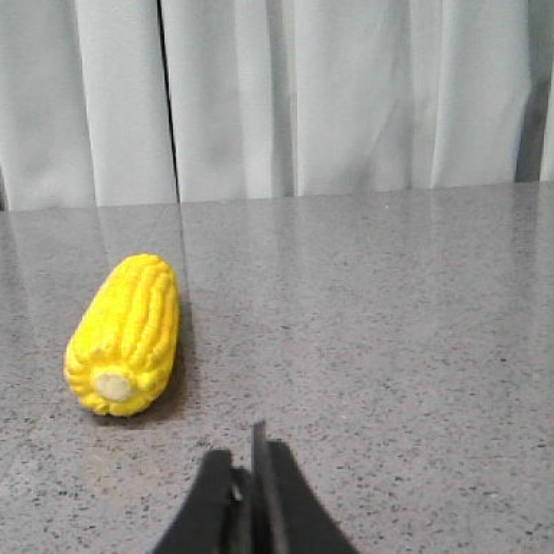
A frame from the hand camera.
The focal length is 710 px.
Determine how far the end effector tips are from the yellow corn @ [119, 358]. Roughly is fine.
About 0.22 metres straight-line.
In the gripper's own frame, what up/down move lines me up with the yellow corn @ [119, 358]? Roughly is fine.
It's 0.07 metres down in the gripper's frame.
